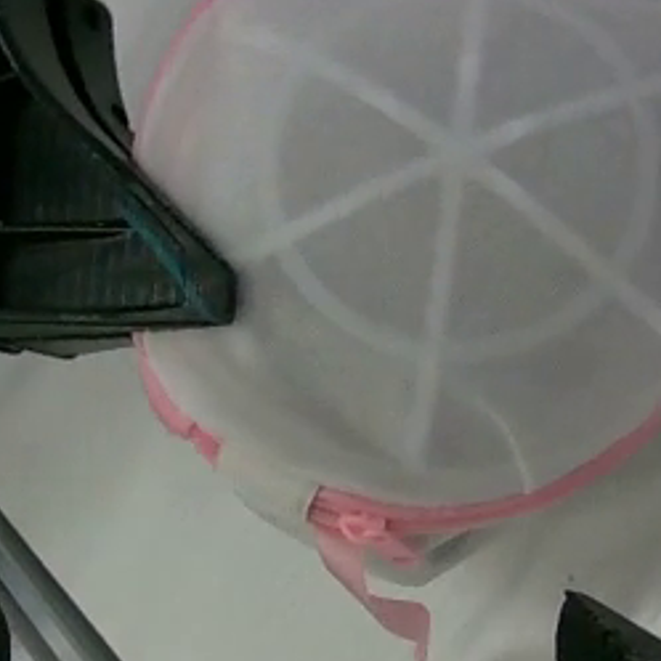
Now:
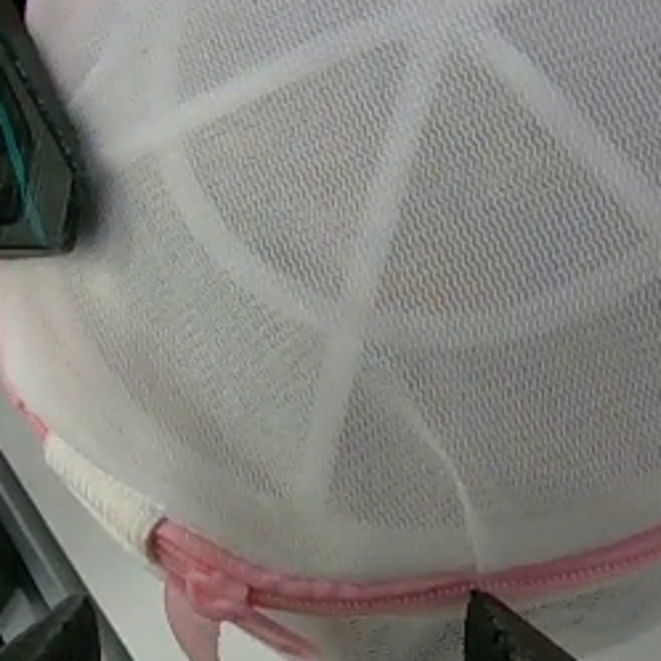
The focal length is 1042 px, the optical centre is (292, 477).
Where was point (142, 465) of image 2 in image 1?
moved
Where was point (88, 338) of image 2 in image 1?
moved
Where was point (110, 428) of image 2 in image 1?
moved
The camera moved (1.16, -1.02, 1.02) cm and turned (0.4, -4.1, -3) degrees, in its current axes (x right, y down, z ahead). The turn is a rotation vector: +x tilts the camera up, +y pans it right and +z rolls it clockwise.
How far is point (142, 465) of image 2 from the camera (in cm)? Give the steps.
Match in image 1: it moved, so can't triangulate
Depth by eye ≈ 15.8 cm
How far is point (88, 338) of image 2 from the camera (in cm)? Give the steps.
Match in image 1: it moved, so can't triangulate
Depth by eye ≈ 15.6 cm
